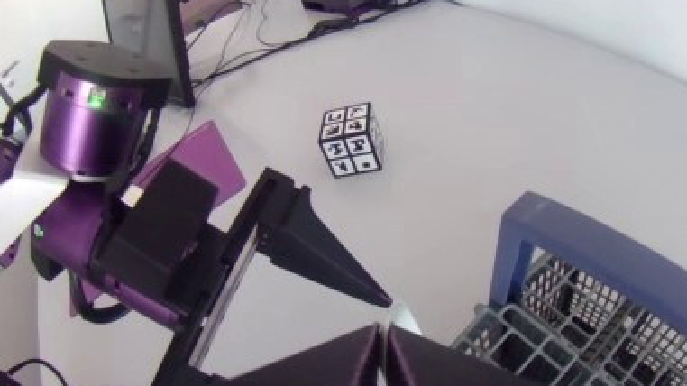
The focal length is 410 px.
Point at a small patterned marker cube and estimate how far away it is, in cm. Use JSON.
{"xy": [352, 137], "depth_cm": 44.9}
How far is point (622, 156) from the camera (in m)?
0.410
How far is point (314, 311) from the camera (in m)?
0.385
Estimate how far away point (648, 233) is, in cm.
34.4
